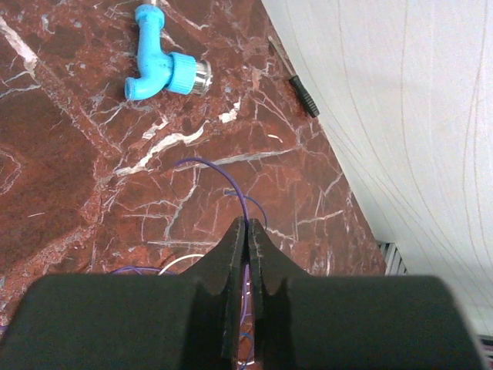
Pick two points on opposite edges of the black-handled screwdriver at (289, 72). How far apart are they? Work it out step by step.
True size ≈ 14.4 cm
Endpoints: (269, 36), (315, 116)
Size in the image = √((315 − 269)² + (116 − 36)²) = 92 px
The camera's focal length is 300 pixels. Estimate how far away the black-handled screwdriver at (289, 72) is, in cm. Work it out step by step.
Distance = focal length × true size / size in the image = 300 × 14.4 / 92 = 47.0 cm
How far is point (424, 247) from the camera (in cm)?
62.6
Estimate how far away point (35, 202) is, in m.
0.21
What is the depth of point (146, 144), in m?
0.28
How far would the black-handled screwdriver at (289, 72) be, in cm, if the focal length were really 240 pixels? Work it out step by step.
Distance = focal length × true size / size in the image = 240 × 14.4 / 92 = 37.6 cm
